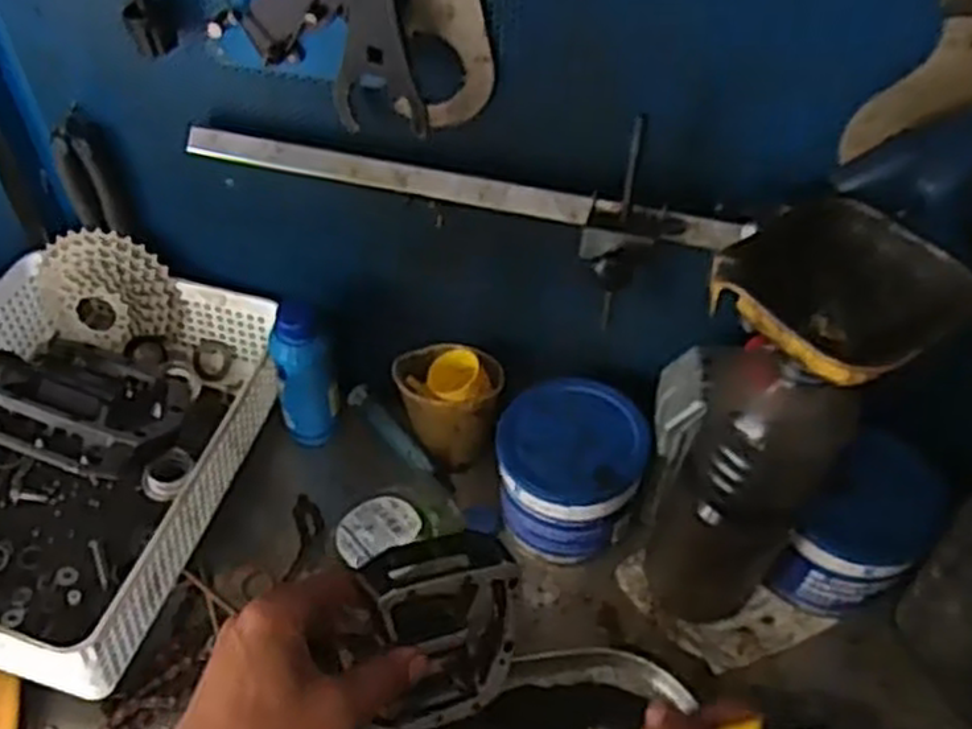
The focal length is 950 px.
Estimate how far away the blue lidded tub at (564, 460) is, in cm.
70.0
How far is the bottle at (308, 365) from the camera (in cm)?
75.5
